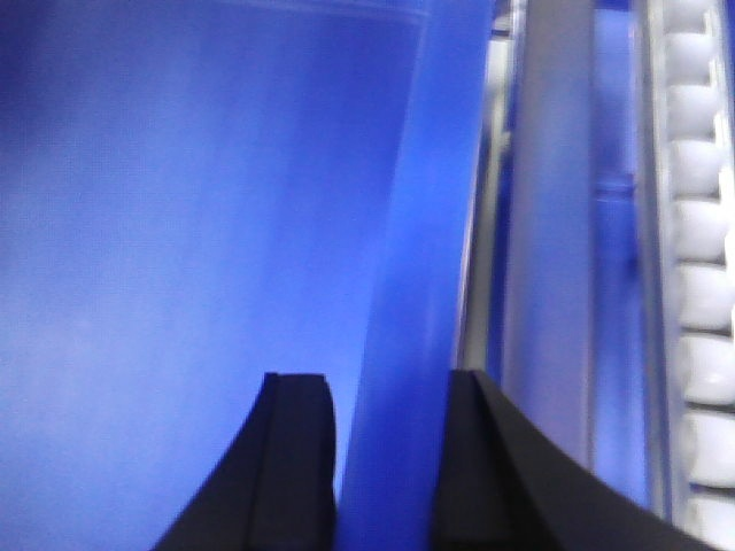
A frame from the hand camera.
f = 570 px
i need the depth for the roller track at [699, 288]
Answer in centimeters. 27.7 centimeters
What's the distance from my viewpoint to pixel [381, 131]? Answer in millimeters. 290 millimeters
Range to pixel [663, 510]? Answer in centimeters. 23.2 centimeters
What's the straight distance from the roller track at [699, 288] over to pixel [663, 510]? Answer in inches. 4.2 inches
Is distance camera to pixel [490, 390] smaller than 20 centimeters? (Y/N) Y
